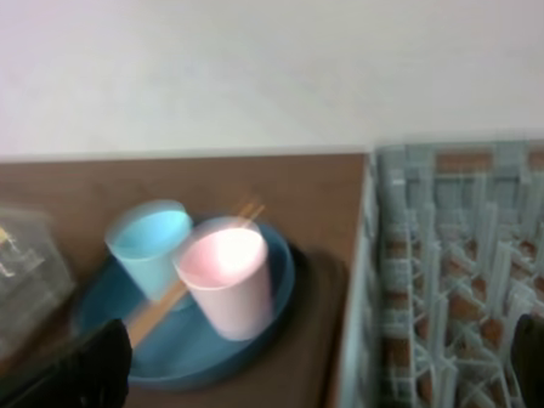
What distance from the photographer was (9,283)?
1.349ft

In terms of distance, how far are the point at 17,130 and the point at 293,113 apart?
1.853 ft

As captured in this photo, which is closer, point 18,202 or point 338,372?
point 338,372

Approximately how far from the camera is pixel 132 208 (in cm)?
62.1

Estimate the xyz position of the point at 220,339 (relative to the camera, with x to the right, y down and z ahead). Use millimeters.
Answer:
(-47, 127, 376)

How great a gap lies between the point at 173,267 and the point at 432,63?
43.1 centimetres

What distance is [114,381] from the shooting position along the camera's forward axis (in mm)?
92

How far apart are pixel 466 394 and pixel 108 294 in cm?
33.9

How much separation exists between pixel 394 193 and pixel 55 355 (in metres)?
0.42

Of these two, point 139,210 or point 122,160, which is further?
point 122,160

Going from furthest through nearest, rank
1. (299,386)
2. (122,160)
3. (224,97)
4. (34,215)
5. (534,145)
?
(122,160) > (224,97) > (34,215) > (534,145) > (299,386)

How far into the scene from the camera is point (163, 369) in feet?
1.18

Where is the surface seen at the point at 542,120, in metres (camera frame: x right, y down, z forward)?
(0.387, -0.119, 0.525)

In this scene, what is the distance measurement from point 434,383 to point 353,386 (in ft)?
0.36

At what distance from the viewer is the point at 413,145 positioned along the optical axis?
0.42m

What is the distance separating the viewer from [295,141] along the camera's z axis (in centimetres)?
66.1

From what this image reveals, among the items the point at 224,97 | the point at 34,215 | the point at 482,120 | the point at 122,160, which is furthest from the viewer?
the point at 122,160

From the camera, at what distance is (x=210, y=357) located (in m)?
0.36

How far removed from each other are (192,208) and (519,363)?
53.2 cm

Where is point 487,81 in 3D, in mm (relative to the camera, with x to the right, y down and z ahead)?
(299, -170, 518)

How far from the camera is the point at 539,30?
46.5 centimetres

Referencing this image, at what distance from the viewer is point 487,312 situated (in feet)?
1.06

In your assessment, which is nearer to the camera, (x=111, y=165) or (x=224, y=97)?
(x=224, y=97)
